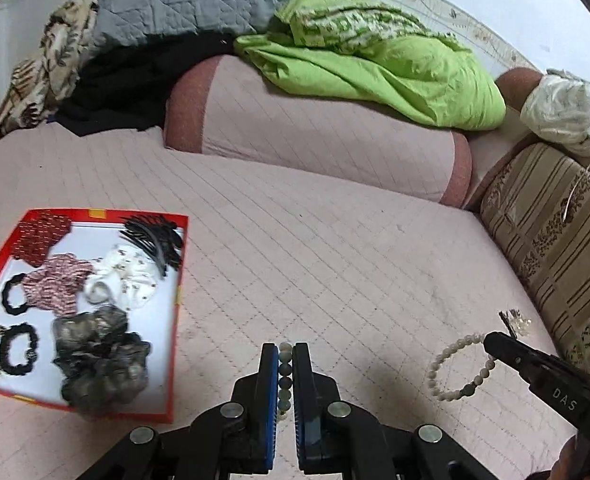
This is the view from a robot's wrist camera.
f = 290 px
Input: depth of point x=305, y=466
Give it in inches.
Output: 2.3 inches
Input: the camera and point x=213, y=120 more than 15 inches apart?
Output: yes
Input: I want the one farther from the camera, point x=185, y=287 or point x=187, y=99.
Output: point x=187, y=99
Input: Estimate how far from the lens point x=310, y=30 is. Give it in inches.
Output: 20.5 inches
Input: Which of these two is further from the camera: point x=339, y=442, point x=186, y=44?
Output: point x=186, y=44
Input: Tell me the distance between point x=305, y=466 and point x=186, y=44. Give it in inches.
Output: 30.3 inches
